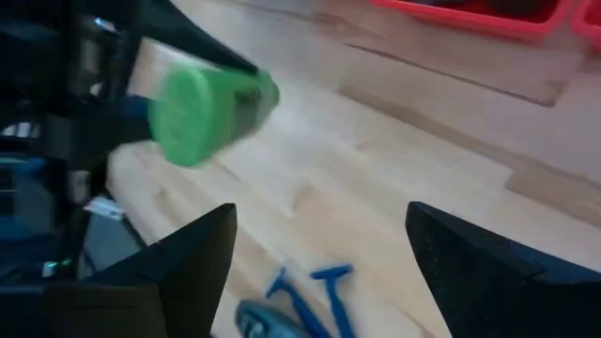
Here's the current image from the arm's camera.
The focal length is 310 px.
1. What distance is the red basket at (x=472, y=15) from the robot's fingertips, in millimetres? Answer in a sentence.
It measures 153mm.
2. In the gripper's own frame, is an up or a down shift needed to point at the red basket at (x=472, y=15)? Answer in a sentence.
The gripper should go up.
